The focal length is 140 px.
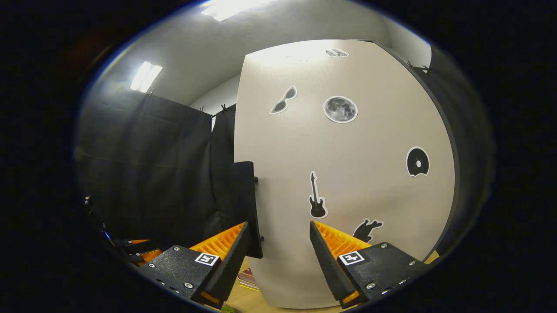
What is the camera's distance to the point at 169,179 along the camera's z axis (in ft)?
1.896

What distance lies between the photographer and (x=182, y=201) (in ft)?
1.967

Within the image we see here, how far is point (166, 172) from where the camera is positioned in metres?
0.573

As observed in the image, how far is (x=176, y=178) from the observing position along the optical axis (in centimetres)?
61.4
